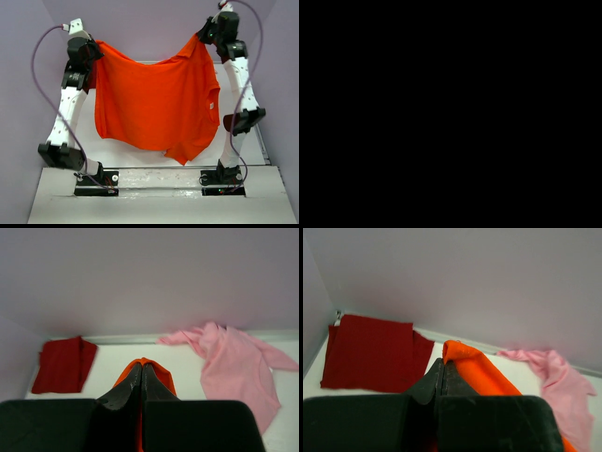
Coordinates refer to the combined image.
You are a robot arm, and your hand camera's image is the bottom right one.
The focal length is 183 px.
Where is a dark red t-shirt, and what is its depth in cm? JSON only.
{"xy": [373, 351], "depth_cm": 54.2}
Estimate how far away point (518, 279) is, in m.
0.438
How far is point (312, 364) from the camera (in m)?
0.511
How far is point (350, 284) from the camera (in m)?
0.492
